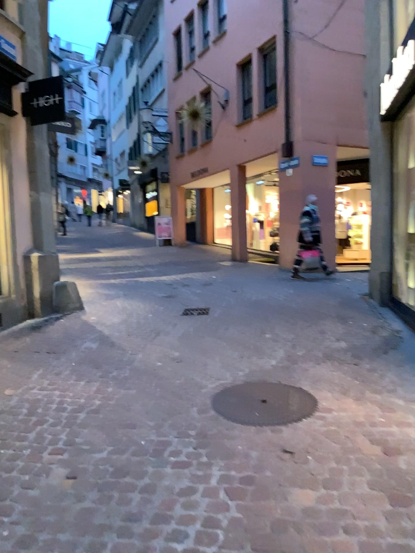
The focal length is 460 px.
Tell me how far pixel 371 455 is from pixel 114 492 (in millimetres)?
1282

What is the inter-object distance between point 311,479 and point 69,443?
1378 millimetres

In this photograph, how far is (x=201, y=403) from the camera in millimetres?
3117

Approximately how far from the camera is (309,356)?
3.97 meters

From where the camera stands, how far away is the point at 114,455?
2494 millimetres

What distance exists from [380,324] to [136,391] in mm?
2851

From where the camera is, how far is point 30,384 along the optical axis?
3600mm

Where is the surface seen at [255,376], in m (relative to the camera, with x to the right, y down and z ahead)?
(0.38, 0.82, 3.59)

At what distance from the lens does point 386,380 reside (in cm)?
334

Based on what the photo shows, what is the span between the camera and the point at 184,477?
2.26m

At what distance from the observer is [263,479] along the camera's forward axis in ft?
7.20

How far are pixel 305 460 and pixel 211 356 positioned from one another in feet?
5.98

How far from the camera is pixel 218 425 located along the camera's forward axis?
2.79 m

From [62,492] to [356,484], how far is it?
137cm

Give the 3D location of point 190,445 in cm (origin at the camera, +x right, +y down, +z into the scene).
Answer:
(-9, 98, 257)

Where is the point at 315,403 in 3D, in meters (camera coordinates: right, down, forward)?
(0.71, 0.87, 3.00)

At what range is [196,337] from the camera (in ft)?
15.2
